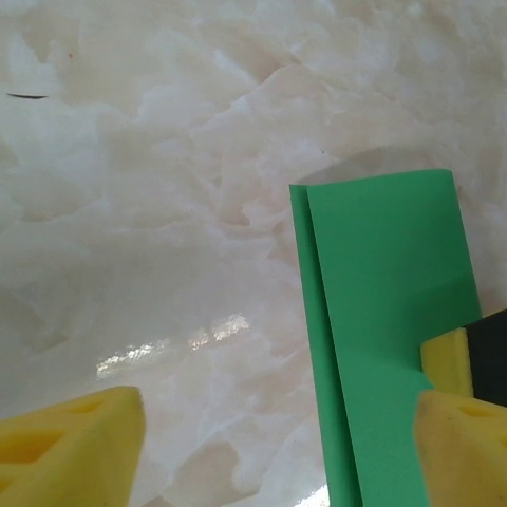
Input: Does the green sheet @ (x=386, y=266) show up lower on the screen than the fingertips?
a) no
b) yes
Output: a
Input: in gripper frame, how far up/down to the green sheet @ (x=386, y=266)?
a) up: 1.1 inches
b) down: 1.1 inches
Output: b
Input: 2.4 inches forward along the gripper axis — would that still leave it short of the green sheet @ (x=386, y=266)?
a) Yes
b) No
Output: a
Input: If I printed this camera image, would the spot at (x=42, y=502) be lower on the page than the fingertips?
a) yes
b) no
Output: a
